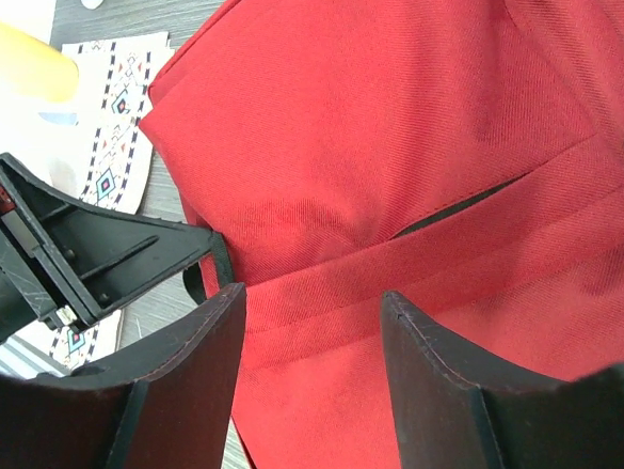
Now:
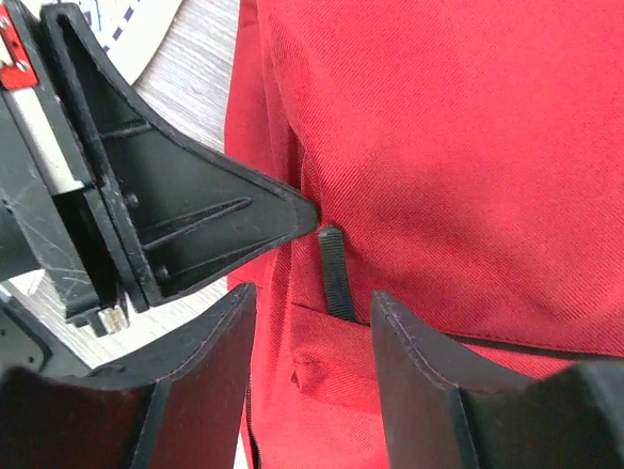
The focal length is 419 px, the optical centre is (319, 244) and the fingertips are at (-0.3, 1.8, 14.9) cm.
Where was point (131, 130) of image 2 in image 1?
[58, 210]
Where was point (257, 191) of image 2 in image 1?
[160, 229]
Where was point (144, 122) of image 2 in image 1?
[64, 203]
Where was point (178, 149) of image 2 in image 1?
[94, 215]
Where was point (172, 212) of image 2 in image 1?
[103, 258]
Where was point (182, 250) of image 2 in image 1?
[116, 282]
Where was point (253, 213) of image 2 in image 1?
[162, 245]
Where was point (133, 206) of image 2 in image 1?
[71, 257]
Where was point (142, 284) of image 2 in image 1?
[84, 302]
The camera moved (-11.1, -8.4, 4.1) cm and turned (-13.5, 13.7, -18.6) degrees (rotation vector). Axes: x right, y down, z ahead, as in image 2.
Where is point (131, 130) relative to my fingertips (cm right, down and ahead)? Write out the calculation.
Same point in image 1: (58, 210)
Lens distortion: small
With the camera's turn undone = (58, 210) rotated by (13.5, -13.7, 18.6) degrees = (-87, -41)
Parallax in x = -87 − 131 = -218 px
Pixels from centre = -87 − 319 = -406 px
Depth = (focal length × move right − pixels from centre × move ahead) / parallax = (419 × (-11.1) − (-406) × 4.1) / (-218) = (-4650.9 − (-1664.6)) / (-218) = -2986.3 / (-218) = 13.7 cm
Right of the camera = (x − centre x) × depth / focal length = (131 − 319) × 13.7 / 419 = -6.1 cm
Down from the camera = (y − centre y) × depth / focal length = (130 − 244) × 13.7 / 419 = -3.7 cm
From the fingertips = (right, down, depth) − fingertips = (-6.1, -3.7, 13.7) − (-0.3, 1.8, 14.9) = (-5.8, -5.5, -1.2) cm
Between the fingers? no
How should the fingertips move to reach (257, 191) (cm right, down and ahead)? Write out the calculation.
Same point in image 1: (160, 229)
Lens distortion: small
With the camera's turn undone = (160, 229) rotated by (13.5, -13.7, 18.6) degrees = (53, 40)
Parallax in x = 53 − 257 = -204 px
Pixels from centre = 53 − 319 = -266 px
Depth = (focal length × move right − pixels from centre × move ahead) / parallax = (419 × (-11.1) − (-266) × 4.1) / (-204) = (-4650.9 − (-1090.6)) / (-204) = -3560.3 / (-204) = 17.5 cm
Right of the camera = (x − centre x) × depth / focal length = (257 − 319) × 17.5 / 419 = -2.6 cm
Down from the camera = (y − centre y) × depth / focal length = (191 − 244) × 17.5 / 419 = -2.2 cm
From the fingertips = (right, down, depth) − fingertips = (-2.6, -2.2, 17.5) − (-0.3, 1.8, 14.9) = (-2.3, -4.0, 2.6) cm
Between the fingers? no
